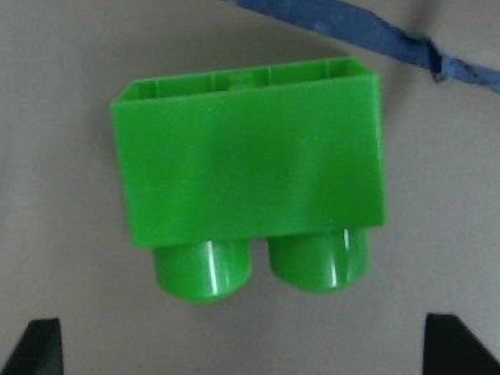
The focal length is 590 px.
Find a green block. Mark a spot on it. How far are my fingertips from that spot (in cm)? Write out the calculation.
Where the fingertips would meet: pixel (240, 334), depth: about 16.0 cm
Green block: pixel (237, 155), depth: about 13.9 cm
Forward = object depth - fingertip depth = 13.9 - 16.0 = -2.1 cm
Right of the fingertips: about -0.2 cm
Down from the fingertips: about -5.0 cm
Distance = sqrt(forward^2 + right^2 + down^2) = sqrt((-2.1)^2 + (-0.2)^2 + (-5.0)^2) = 5.4 cm
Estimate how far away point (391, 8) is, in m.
0.161
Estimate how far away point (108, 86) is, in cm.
17.1
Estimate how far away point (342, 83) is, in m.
0.134
